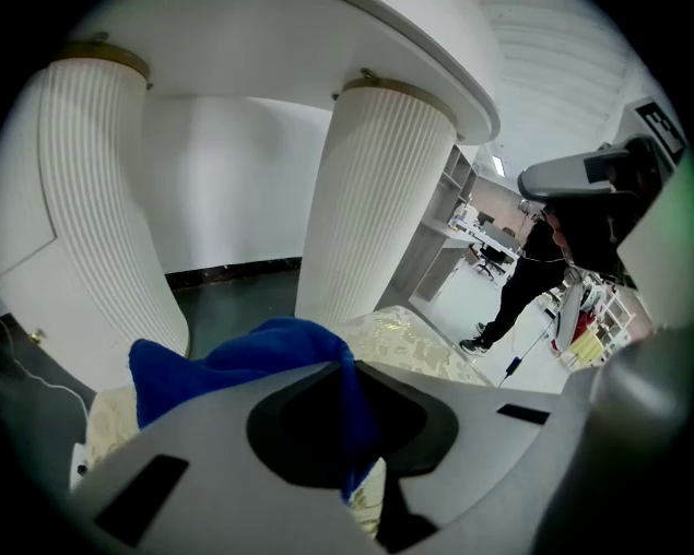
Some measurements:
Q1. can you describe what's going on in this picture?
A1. a grey and black gripper is in the foreground, with a bright blue cloth by it and a shiny gold-patterned covering underneath. behind that are two white ribbed columns holding up a white top. off to the right there's a room with shelves, a desk, an office chair and someone in dark clothes.

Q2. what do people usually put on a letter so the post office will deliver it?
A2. a postage stamp

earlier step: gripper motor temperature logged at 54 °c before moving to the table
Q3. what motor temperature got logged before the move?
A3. it was logged at 54 °c.

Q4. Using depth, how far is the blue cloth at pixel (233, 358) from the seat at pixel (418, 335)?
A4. Just about 166 millimeters.

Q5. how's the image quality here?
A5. it's a bit soft, with strong fisheye distortion and dark corners.

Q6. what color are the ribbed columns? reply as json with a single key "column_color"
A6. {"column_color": "white"}

